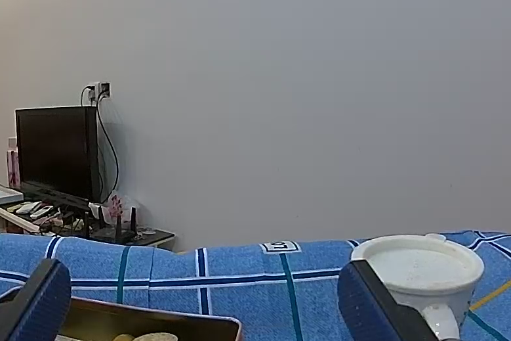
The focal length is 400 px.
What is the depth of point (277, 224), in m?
1.39
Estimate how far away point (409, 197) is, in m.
1.09
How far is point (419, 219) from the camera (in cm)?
107.6
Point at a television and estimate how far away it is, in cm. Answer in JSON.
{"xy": [57, 137], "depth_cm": 196.9}
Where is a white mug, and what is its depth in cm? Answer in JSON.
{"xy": [428, 273], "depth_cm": 23.4}
